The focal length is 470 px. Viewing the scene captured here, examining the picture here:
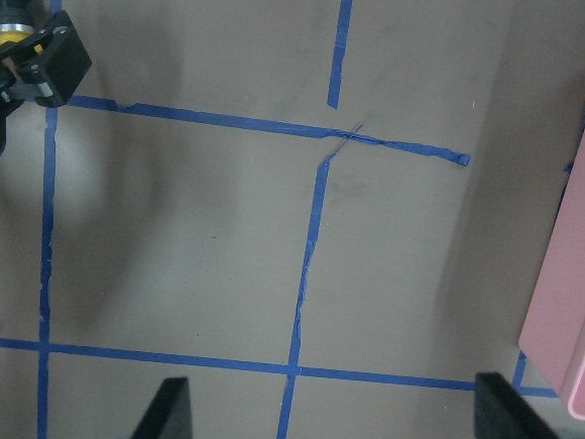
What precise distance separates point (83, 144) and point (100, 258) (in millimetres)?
105

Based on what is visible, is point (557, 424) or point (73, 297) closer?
point (73, 297)

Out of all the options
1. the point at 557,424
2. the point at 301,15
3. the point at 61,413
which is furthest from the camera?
the point at 557,424

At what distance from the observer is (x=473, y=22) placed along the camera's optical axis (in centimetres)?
40.8

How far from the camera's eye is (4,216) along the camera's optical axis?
0.423 meters

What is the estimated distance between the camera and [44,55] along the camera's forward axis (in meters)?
0.285

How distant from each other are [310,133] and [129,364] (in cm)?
28.3

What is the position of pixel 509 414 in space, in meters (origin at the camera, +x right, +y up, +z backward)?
(0.056, -0.050, -0.121)

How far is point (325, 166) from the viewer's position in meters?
0.428

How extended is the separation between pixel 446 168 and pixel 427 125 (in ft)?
0.143

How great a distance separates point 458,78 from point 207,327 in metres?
0.328

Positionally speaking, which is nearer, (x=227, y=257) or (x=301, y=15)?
(x=301, y=15)

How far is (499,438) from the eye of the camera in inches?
5.01

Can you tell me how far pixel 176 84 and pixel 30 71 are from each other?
0.143 metres

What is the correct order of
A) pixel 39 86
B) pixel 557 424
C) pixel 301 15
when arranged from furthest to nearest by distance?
pixel 557 424 → pixel 301 15 → pixel 39 86

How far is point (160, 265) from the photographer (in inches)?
17.29

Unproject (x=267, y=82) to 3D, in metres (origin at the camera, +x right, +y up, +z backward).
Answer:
(-0.022, 0.120, -0.410)

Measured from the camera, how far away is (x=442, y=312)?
46.4 centimetres

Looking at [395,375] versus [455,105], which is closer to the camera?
[455,105]

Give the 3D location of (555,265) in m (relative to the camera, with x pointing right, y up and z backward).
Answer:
(0.245, -0.043, -0.436)

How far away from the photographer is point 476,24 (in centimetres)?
40.8

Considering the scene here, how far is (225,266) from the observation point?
442mm

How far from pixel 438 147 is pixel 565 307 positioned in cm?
17.8
